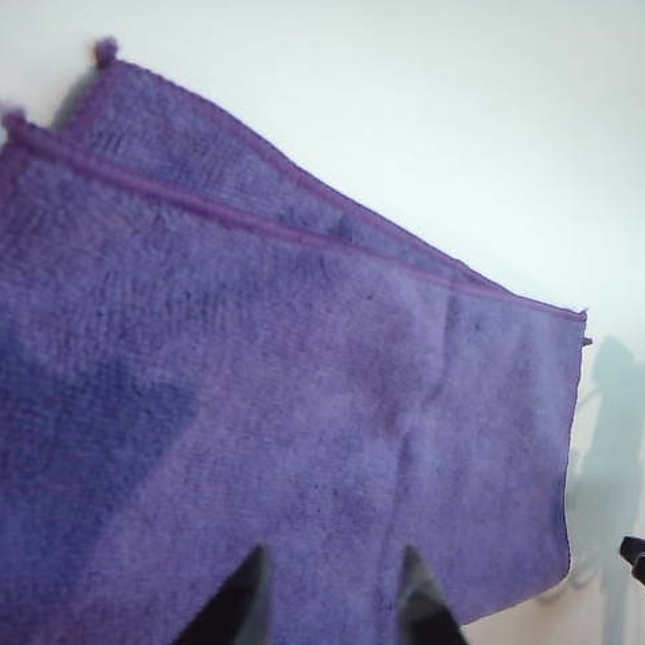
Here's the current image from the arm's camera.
sideways alignment to the cloth seen at (251, 364):
27 mm to the left
the cloth seen at (251, 364) forward offset from fingertips along the approach axis:
61 mm
